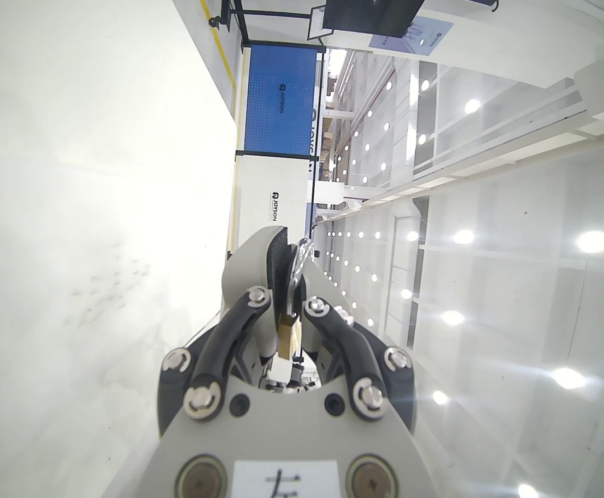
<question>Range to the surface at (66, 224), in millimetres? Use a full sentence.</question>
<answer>Along the camera's viewing axis, the surface at (66, 224) is 166 millimetres out.</answer>
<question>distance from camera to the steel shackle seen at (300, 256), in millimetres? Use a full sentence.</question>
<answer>Measured from the camera, the steel shackle seen at (300, 256) is 113 millimetres away.</answer>
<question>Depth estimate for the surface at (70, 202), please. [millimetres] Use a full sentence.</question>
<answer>From where the picture was taken, the surface at (70, 202) is about 168 millimetres away.</answer>
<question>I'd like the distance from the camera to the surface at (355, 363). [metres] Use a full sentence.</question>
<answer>The surface at (355, 363) sits 0.069 metres from the camera.</answer>
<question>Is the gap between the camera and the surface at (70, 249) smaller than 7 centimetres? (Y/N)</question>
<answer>N</answer>
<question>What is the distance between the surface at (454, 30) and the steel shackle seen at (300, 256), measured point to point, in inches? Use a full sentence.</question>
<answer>distance from the surface at (454, 30) to the steel shackle seen at (300, 256) is roughly 150.1 inches</answer>
